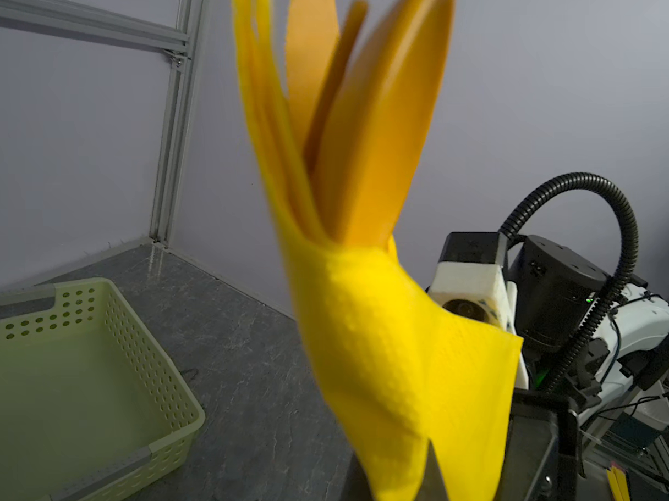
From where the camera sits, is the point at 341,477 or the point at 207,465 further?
the point at 341,477

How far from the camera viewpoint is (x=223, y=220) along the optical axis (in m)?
0.874

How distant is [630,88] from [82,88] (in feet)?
2.850

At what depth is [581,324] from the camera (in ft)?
0.747

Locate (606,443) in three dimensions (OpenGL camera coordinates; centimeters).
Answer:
(61.9, -41.2, -76.7)

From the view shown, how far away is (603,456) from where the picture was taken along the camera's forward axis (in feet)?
2.388

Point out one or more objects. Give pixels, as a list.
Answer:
- utensils [381,116]

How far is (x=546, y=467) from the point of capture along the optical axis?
6.01 inches

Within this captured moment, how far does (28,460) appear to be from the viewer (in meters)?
0.457

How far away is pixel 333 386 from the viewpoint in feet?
0.229

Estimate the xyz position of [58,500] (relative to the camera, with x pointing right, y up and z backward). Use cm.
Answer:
(-23.8, -20.5, -36.1)

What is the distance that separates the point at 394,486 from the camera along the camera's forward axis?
0.223 feet

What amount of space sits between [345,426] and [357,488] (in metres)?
0.014

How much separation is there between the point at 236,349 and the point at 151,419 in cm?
17.8

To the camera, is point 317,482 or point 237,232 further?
point 237,232

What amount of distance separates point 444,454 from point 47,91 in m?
0.728

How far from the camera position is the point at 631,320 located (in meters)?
0.372

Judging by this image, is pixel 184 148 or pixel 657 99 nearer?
pixel 657 99
